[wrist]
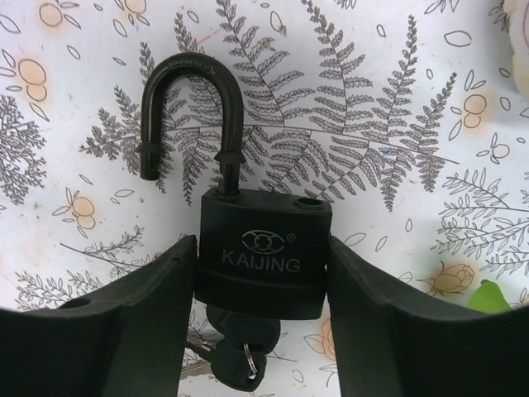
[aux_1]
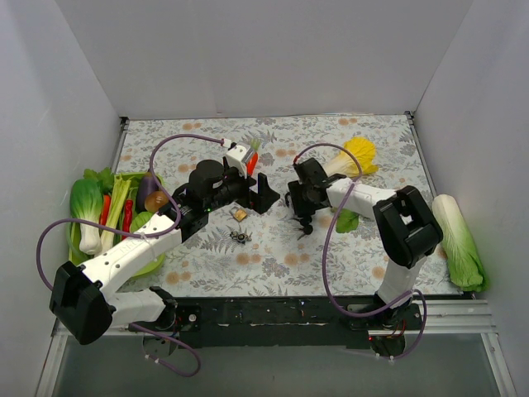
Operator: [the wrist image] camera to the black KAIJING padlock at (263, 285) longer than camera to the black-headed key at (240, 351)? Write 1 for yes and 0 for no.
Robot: 0
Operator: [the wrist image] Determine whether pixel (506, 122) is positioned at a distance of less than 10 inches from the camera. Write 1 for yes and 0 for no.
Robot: 1
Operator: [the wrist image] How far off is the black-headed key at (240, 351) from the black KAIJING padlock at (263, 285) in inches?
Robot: roughly 2 inches
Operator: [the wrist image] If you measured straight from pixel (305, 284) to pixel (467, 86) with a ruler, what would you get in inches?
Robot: roughly 4 inches
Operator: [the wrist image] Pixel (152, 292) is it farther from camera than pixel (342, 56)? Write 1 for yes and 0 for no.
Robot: 0
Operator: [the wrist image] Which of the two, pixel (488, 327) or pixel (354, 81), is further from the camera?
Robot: pixel (354, 81)
